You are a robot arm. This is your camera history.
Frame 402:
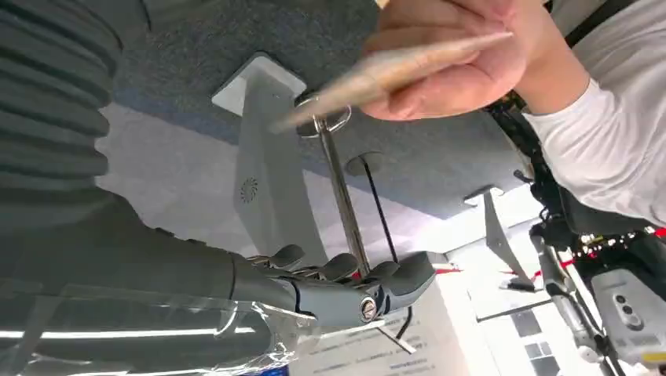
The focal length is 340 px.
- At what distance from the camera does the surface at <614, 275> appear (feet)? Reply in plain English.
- The surface at <614, 275> sits about 4.3 ft away.
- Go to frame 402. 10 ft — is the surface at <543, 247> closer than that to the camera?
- Yep
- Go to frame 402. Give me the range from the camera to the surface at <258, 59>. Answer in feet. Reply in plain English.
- The camera is 4.3 ft from the surface at <258, 59>.
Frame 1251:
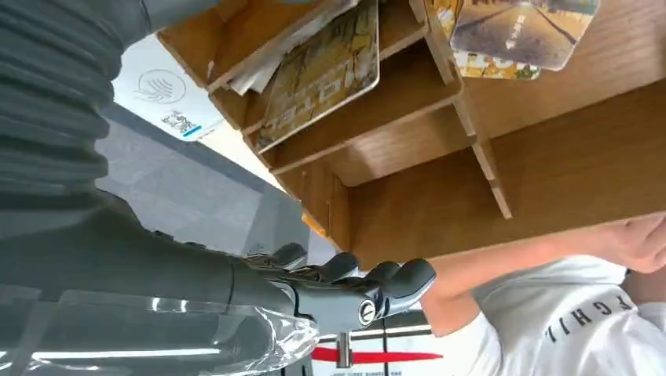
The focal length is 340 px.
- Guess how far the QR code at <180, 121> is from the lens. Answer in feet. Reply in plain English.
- Its depth is about 0.8 ft.
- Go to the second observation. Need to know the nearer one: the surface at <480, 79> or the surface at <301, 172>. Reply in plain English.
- The surface at <480, 79> is closer.
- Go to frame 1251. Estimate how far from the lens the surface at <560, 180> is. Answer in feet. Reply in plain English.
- Around 0.5 ft.
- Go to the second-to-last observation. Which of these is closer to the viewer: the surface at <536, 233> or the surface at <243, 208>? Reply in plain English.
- The surface at <243, 208> sits closer.
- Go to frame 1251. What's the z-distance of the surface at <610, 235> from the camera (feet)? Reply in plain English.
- Around 1.1 ft.
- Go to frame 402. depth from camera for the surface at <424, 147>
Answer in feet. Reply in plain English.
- Somewhere near 7.8 ft.
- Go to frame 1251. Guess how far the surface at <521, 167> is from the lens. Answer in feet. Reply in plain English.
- I'd estimate 0.6 ft.
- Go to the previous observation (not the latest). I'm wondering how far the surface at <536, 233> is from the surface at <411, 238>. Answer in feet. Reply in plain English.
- Around 9.3 ft, point to point.
